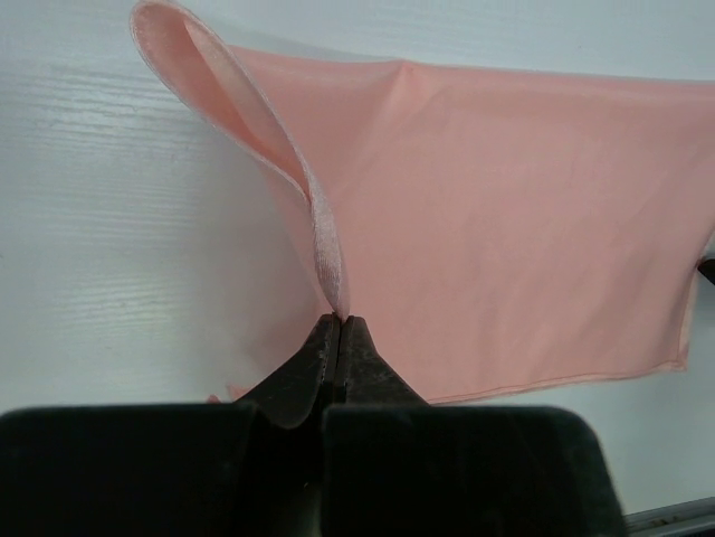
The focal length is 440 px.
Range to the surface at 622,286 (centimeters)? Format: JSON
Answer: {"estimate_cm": 35.9}
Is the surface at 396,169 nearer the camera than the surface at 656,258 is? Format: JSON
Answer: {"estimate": true}
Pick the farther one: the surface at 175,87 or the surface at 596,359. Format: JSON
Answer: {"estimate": "surface at 596,359"}
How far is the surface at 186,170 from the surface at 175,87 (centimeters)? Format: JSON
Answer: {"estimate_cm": 4.5}
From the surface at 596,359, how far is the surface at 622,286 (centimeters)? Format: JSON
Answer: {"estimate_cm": 6.7}
